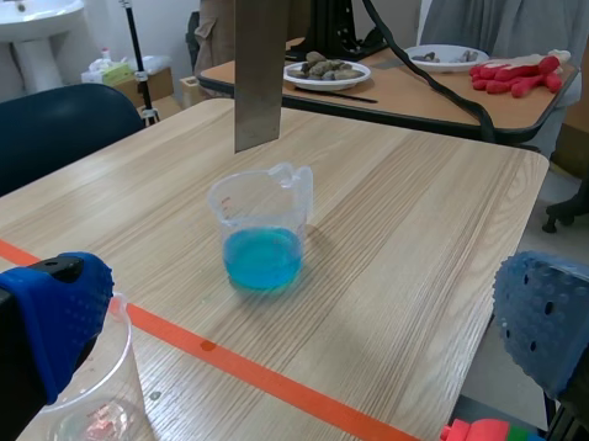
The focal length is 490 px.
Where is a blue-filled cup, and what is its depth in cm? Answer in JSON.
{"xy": [264, 227], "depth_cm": 41.7}
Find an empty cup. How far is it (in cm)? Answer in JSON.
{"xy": [101, 404], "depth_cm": 28.3}
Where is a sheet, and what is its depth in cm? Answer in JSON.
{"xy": [264, 46], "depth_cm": 33.0}
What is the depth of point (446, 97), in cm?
84.7
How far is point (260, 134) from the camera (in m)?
0.399
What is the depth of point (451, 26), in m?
1.561
